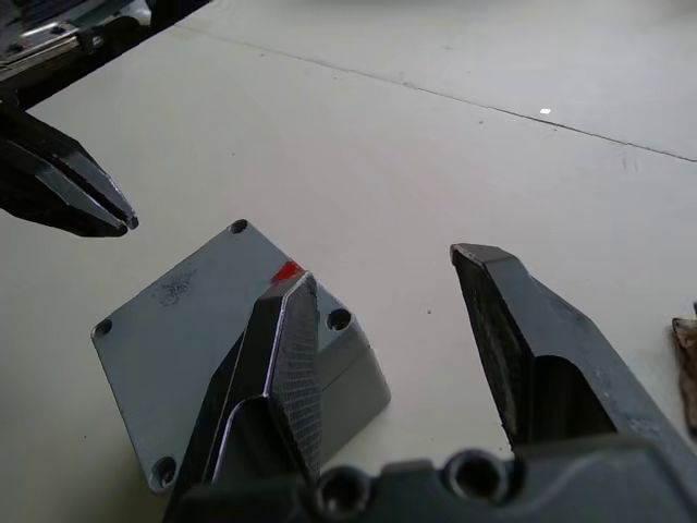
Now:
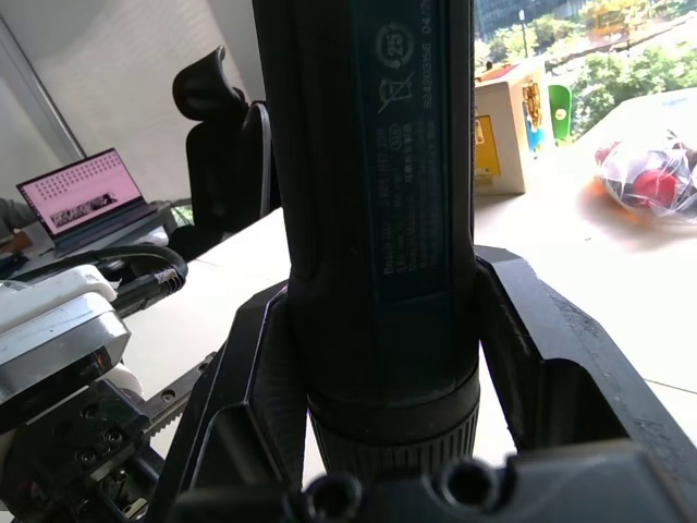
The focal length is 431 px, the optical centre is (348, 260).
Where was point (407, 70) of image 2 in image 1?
moved
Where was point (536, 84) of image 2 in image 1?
out of view
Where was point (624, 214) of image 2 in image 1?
out of view
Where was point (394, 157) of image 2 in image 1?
moved
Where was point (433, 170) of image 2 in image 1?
moved
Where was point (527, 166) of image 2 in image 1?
out of view
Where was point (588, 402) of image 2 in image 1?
on the gripper
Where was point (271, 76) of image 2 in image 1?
moved
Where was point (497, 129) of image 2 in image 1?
out of view
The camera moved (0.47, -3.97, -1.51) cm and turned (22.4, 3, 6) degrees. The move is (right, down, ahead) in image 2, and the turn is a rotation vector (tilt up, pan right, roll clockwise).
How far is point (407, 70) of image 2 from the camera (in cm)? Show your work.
Same point in image 1: it moved, so can't triangulate
Estimated depth ≈ 5.8 cm
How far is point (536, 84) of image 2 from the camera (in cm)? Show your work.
Same point in image 1: out of view, so can't triangulate
Estimated depth ≈ 45.9 cm
